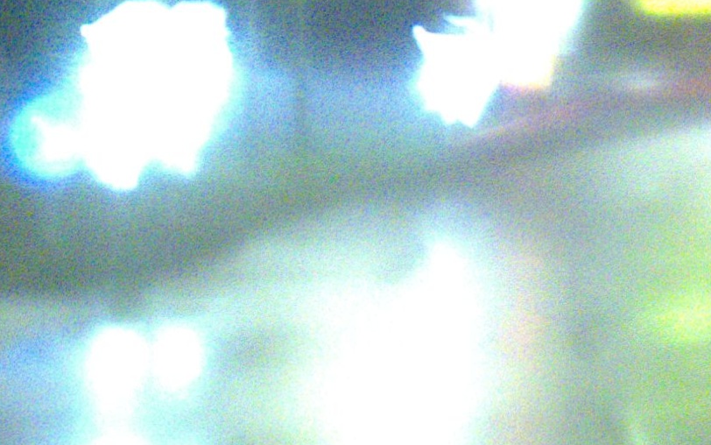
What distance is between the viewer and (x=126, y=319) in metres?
25.1

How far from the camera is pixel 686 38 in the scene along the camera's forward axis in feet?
251

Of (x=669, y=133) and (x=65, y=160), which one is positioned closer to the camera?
(x=65, y=160)

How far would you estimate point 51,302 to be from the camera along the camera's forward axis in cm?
2498

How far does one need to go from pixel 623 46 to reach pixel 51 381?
53022 millimetres

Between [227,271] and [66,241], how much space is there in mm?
1377

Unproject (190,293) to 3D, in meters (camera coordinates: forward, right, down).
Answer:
(24.93, -1.37, 0.58)

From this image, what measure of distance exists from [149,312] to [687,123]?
52757 millimetres

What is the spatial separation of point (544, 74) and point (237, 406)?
180ft

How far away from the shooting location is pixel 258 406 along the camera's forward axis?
14.3 meters

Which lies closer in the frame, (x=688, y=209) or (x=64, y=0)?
(x=64, y=0)

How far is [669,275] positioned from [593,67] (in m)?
5.65

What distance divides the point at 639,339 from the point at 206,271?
5334cm

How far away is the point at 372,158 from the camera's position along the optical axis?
43.7 meters

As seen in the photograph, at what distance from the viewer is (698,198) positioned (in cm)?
7693

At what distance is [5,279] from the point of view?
24.9m

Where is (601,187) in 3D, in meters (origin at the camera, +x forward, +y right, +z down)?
(77.24, 6.36, -0.88)

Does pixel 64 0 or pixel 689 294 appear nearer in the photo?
pixel 64 0

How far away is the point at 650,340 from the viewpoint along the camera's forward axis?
253 ft

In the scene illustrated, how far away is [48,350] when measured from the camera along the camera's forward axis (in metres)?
25.1

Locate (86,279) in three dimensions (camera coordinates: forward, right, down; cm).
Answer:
(2496, -224, 47)
